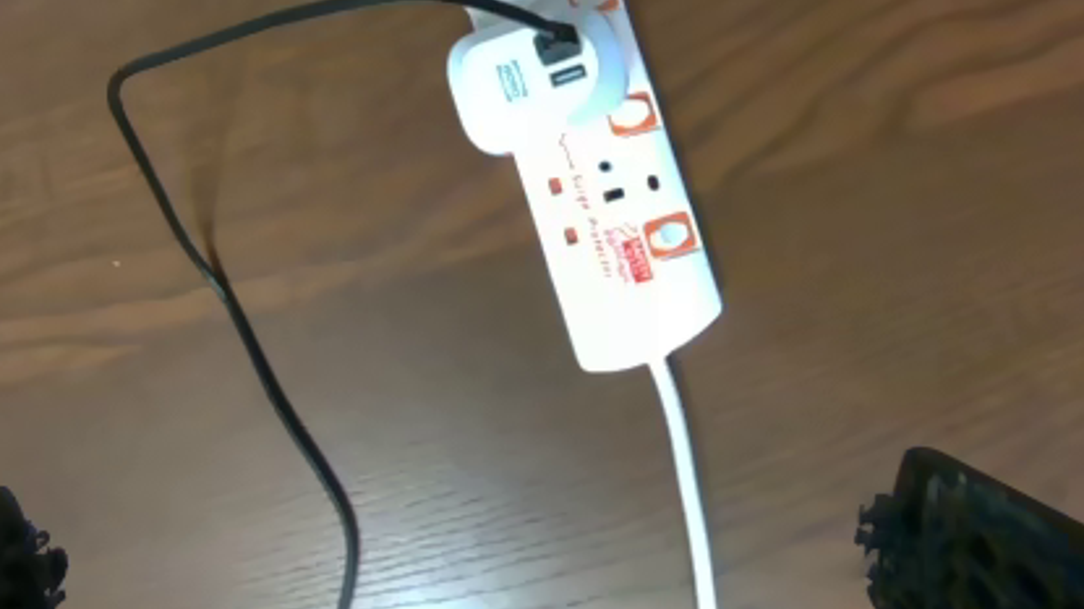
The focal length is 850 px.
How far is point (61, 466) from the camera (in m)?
0.42
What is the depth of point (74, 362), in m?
0.42
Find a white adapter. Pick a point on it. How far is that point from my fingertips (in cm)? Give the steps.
Where the fingertips would meet: pixel (431, 536), depth ≈ 9.5 cm
White adapter: pixel (560, 111), depth ≈ 33.4 cm
Forward = object depth - fingertip depth = 33.4 - 9.5 = 23.9 cm
Right of the fingertips ≈ 5.0 cm
Down from the fingertips ≈ -8.0 cm
Distance = sqrt(forward^2 + right^2 + down^2) = sqrt(23.9^2 + 5.0^2 + (-8.0)^2) = 25.7 cm
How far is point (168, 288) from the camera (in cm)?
41.3
